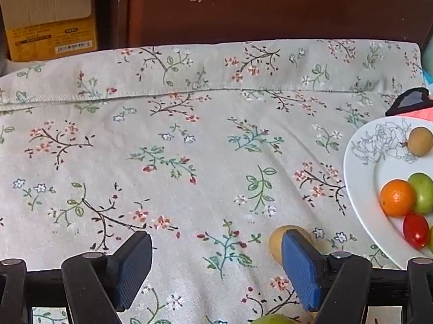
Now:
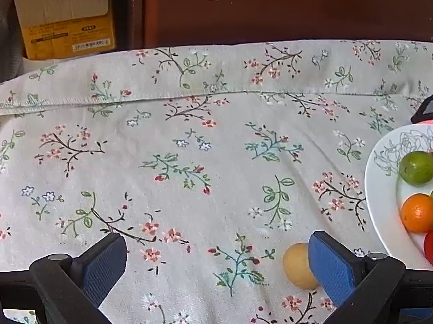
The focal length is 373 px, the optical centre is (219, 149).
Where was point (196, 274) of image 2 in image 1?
[187, 258]
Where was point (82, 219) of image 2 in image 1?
[73, 209]
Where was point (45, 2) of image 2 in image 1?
[30, 4]
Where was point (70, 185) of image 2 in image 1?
[60, 177]
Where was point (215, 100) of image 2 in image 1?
[197, 97]
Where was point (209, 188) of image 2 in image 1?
[195, 178]
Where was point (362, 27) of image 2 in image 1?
[337, 27]
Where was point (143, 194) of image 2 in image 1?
[132, 184]
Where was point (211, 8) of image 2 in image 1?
[193, 9]
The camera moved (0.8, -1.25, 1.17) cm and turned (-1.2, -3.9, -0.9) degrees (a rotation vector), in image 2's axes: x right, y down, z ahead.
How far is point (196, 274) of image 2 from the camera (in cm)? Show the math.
Same point in image 1: (187, 258)
Lens distortion: too large to triangulate
Depth by eye ≈ 21.8 cm
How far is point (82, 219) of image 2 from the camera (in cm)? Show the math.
Same point in image 1: (73, 209)
Lens distortion: too large to triangulate
Depth by eye ≈ 23.3 cm
